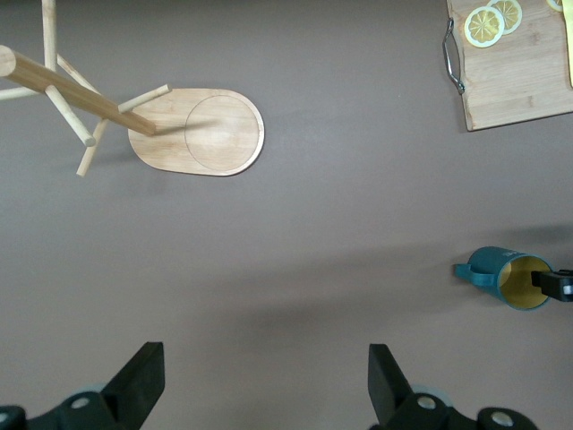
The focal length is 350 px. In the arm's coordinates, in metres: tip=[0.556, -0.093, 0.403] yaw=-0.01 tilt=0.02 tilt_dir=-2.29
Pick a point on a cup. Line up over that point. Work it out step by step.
Cup: pixel (500, 270)
Going straight down, the gripper lands at: (286, 231)
Error right in the image ≈ 0.297 m
Error up in the image ≈ -0.047 m
Image right, in the arm's axes = (cos(yaw), sin(yaw)) = (cos(-0.01), sin(-0.01)) = (1.000, -0.010)
Image up, in the arm's axes = (-sin(yaw), cos(yaw)) = (0.010, 1.000)
Move = error right × image right + error up × image up = 0.297 × (1.000, -0.010) + (-0.047) × (0.010, 1.000) = (0.297, -0.050) m
Target = tip + move = (0.556, -0.093) + (0.297, -0.050) = (0.853, -0.143) m
Distance to move = √(0.297² + (-0.050)²) = 0.301 m
Already lined up (within 0.02 m)? 0.301 ≥ 0.02, so no
